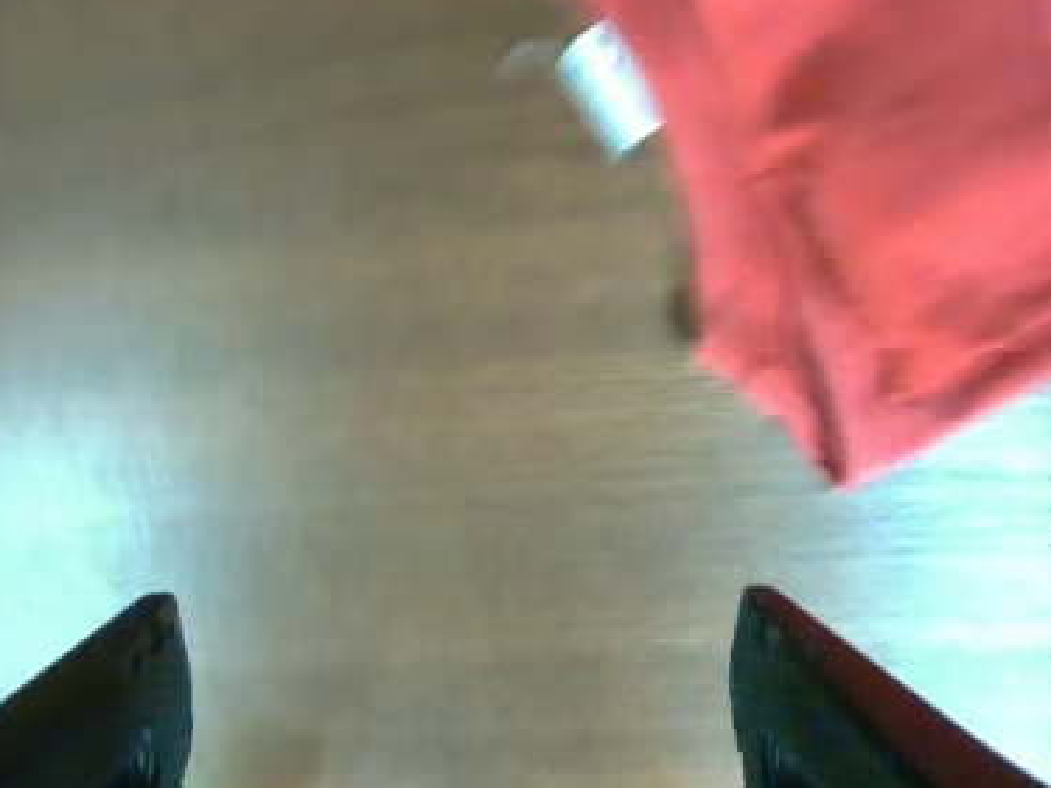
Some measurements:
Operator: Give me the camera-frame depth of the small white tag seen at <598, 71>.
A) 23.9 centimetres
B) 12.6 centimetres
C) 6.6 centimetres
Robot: A
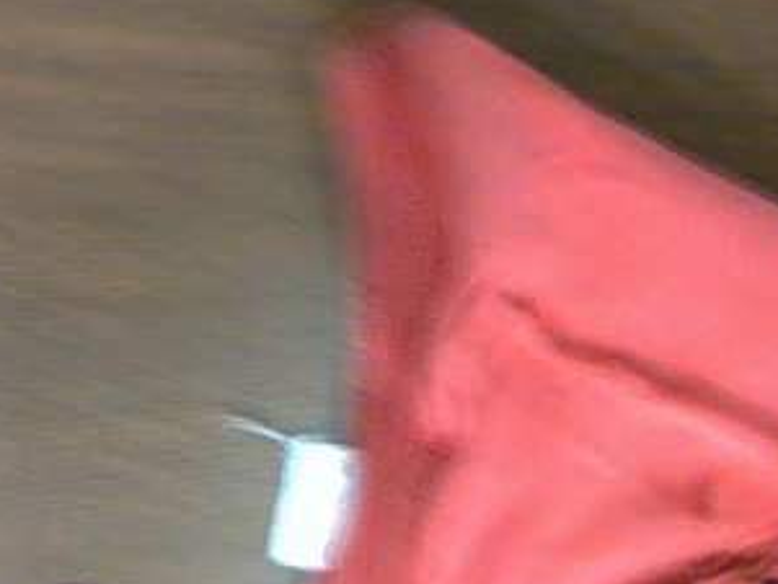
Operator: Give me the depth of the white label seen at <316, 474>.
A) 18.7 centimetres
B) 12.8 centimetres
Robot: A
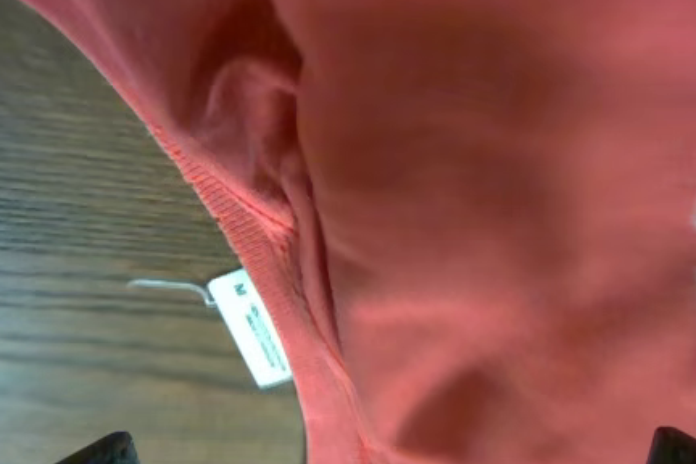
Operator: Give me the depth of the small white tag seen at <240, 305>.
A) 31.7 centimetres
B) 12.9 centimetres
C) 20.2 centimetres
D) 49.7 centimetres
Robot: B
